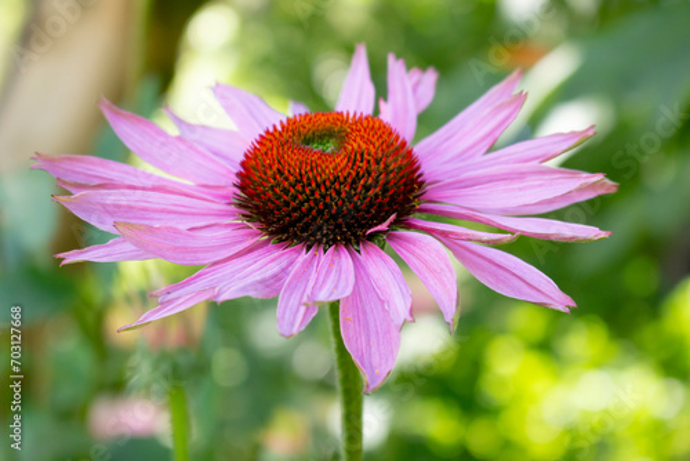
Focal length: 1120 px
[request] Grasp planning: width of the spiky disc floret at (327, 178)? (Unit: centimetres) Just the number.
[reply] 3.4
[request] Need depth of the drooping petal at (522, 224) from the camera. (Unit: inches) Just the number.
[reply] 7.2
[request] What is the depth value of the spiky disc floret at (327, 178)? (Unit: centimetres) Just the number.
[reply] 20.7
